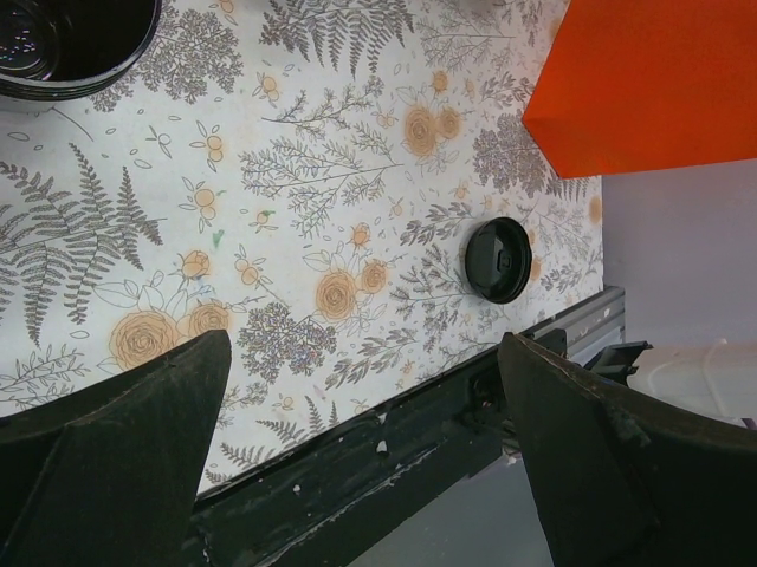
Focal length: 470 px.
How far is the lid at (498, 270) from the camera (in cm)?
51.0
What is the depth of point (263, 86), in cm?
32.0
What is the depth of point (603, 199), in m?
0.714
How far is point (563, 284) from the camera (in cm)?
61.8
